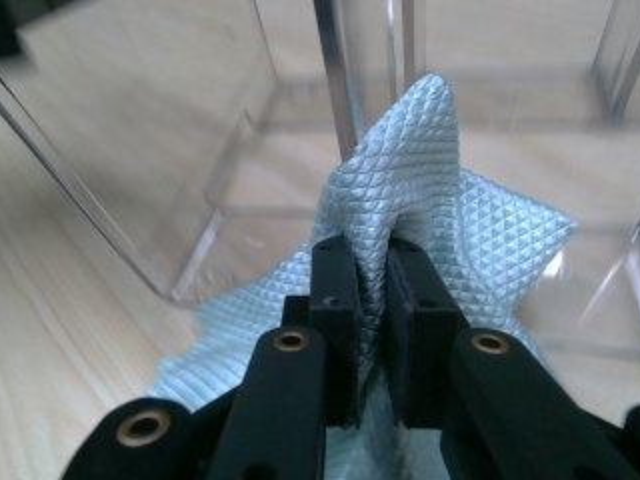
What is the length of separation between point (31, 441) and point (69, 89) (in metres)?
0.241

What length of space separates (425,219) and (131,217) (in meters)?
0.145

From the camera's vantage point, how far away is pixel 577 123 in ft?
0.608

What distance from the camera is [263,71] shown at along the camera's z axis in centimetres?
26.2

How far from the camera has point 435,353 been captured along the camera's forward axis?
7.1cm

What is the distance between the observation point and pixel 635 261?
0.460 ft

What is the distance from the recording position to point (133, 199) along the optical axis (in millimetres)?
206

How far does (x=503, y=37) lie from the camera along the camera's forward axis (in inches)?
9.40

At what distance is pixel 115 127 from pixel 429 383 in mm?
243

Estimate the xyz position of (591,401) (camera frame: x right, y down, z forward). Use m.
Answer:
(0.073, 0.044, 0.117)

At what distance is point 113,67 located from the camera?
304mm

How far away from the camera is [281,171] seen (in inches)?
7.88

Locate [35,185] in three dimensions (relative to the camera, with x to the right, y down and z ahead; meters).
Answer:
(-0.151, -0.029, 0.229)

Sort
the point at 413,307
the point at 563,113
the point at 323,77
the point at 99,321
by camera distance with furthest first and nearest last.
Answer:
the point at 323,77
the point at 563,113
the point at 99,321
the point at 413,307

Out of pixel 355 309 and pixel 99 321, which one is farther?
pixel 99 321

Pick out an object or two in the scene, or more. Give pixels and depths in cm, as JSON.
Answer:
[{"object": "cloth", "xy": [459, 201], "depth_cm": 11.6}]

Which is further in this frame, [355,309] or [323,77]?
[323,77]
